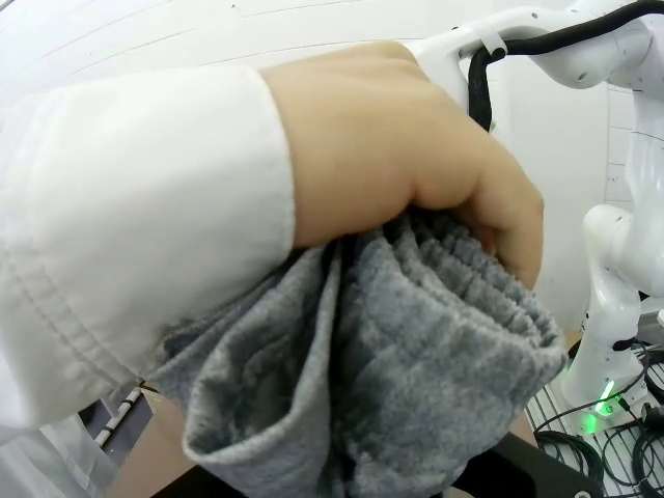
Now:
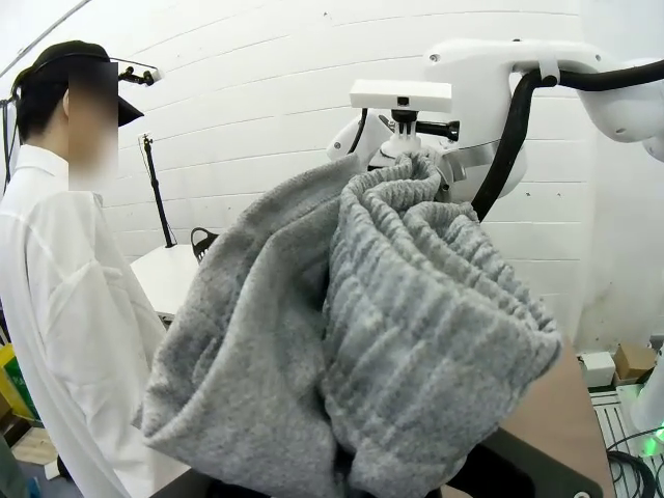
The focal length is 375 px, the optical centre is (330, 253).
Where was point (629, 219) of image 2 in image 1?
[548, 201]
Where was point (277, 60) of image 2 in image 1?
[183, 54]
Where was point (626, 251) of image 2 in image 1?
[547, 234]
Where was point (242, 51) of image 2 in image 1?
[150, 46]
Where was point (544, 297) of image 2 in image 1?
hidden
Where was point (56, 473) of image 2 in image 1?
out of view
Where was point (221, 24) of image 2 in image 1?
[132, 20]
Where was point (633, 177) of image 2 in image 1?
[551, 158]
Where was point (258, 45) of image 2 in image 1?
[166, 39]
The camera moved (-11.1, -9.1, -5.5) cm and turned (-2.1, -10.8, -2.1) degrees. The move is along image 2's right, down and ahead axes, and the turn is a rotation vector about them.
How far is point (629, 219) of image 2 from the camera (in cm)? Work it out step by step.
In image 1: (548, 201)
Lens distortion: too large to triangulate
Depth ≈ 134.2 cm
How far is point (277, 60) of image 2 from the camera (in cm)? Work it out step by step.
In image 1: (183, 54)
Lens distortion: too large to triangulate
Depth ≈ 160.0 cm
